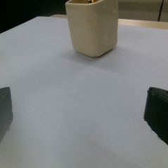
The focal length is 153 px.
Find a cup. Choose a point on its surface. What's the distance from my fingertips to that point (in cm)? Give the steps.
Where the fingertips would meet: at (76, 92), depth ≈ 11.2 cm
Cup: at (93, 27), depth ≈ 27.8 cm
Forward = object depth − fingertip depth = 27.8 − 11.2 = 16.6 cm
Right of the fingertips ≈ 4.3 cm
Down from the fingertips ≈ -11.0 cm
Distance = √(forward² + right² + down²) = √(16.6² + 4.3² + (-11.0)²) = 20.4 cm
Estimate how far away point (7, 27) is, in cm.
91.0
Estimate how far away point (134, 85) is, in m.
0.241
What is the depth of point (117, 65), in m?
0.291
